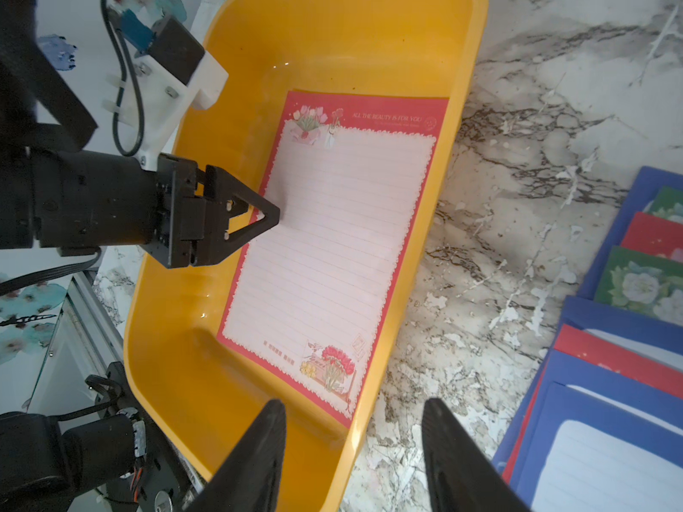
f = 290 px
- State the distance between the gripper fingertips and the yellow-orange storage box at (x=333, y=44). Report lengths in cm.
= 27.8
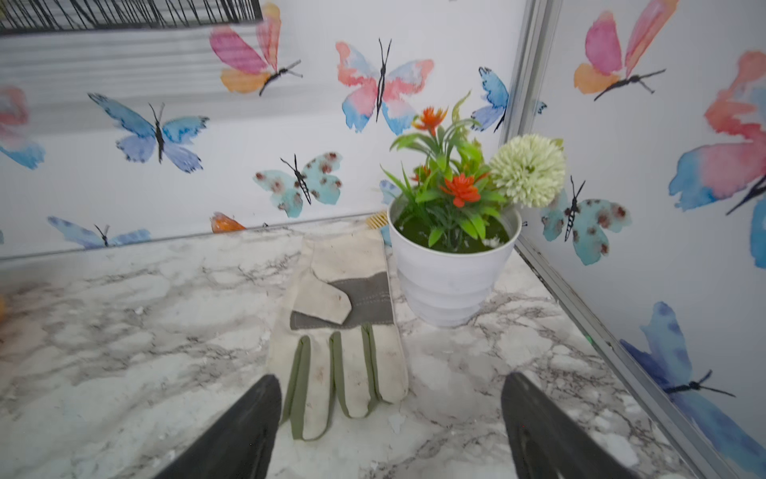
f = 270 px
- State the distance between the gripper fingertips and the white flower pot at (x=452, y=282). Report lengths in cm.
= 16.8
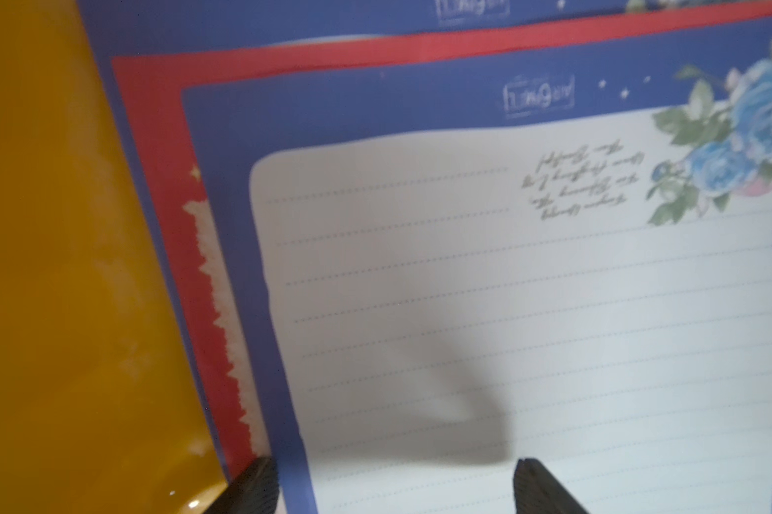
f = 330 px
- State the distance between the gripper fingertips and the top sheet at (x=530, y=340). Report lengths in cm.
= 5.2
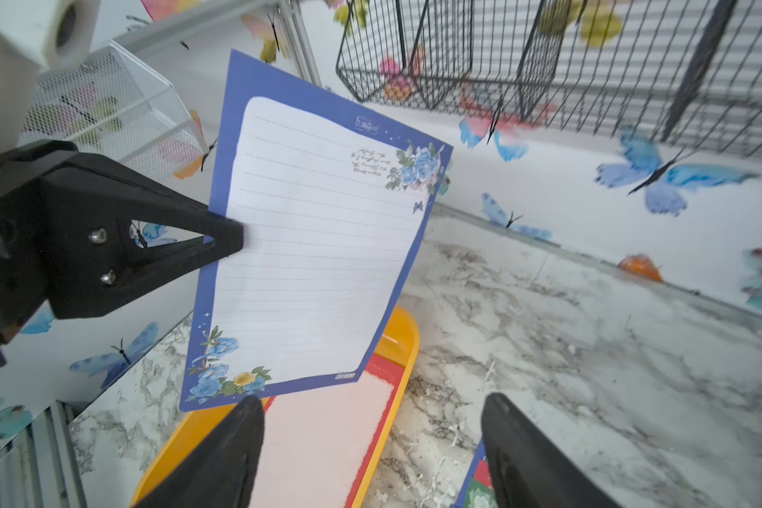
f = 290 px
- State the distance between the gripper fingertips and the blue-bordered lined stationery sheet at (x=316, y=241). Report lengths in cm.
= 10.1
